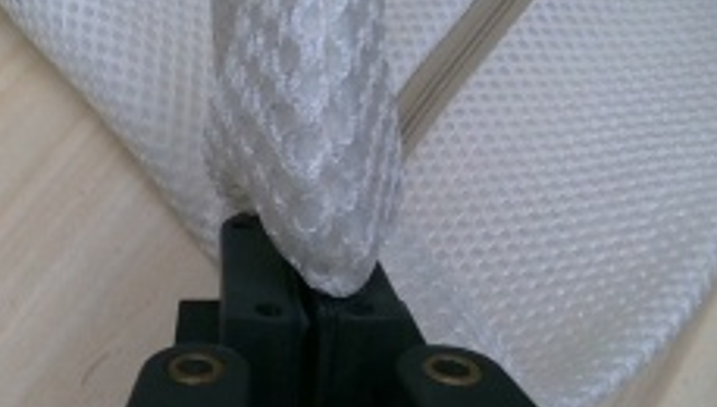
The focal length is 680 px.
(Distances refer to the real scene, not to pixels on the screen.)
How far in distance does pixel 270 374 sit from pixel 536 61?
14.4 centimetres

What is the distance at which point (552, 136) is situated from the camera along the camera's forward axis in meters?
0.19

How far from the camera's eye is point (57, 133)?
17.1 cm

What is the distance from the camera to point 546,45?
202 millimetres

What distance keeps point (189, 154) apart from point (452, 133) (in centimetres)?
6.9

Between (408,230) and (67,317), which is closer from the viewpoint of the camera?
(67,317)

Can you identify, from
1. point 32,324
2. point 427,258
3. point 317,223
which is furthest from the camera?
point 427,258

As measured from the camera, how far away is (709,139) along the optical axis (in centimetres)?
19.9

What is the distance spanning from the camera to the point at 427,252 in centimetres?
17.2

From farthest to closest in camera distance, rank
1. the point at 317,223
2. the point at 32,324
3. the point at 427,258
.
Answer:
the point at 427,258 → the point at 32,324 → the point at 317,223

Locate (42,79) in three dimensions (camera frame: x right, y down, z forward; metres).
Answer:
(-0.086, -0.034, 0.176)

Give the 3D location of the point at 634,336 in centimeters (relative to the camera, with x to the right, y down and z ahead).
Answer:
(6.4, 3.2, 17.1)

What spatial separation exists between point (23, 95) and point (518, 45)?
13.5 cm

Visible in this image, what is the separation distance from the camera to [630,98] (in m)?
0.20

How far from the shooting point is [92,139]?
0.563 ft

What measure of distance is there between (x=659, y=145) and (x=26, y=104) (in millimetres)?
167

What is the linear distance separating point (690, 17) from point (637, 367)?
105 mm

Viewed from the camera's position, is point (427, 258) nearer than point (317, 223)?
No

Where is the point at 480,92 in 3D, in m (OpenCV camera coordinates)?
(0.031, -0.029, 0.192)

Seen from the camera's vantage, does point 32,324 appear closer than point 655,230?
Yes

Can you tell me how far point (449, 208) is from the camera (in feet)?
0.58

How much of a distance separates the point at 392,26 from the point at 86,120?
0.09 metres

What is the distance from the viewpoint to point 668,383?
0.561 ft
